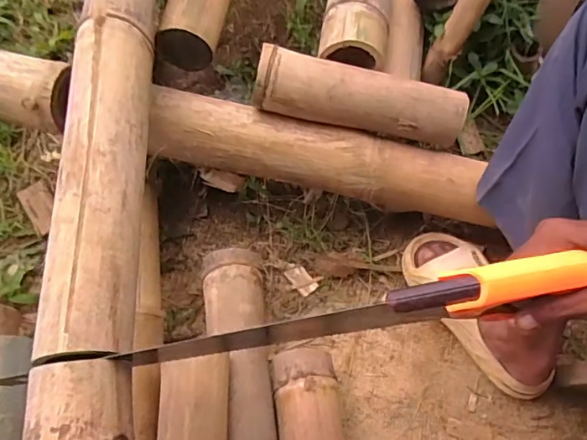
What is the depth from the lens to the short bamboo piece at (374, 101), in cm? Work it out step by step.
Opposite edges: (256, 74), (463, 126)
Physical size parallel to the image plane: about 27.6 cm
Apparent size = sqrt((463 - 256)^2 + (126 - 74)^2) = 213 px
Focal length: about 500 px
Distance = focal length * physical size / apparent size = 500 * 27.6 / 213 = 64.8 cm
